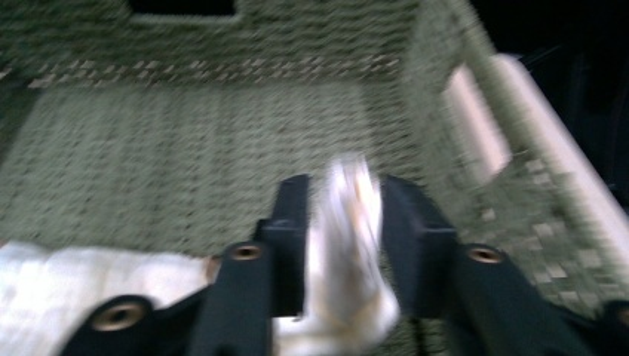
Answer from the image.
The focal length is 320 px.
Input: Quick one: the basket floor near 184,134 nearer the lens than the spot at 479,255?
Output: no
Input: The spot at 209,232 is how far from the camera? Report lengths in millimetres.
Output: 232 mm
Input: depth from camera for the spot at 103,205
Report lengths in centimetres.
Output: 23.7 cm
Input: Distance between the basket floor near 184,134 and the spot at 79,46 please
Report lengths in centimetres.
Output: 10.8 cm
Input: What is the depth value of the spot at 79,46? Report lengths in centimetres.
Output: 26.2 cm
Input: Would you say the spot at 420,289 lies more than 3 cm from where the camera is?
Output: yes
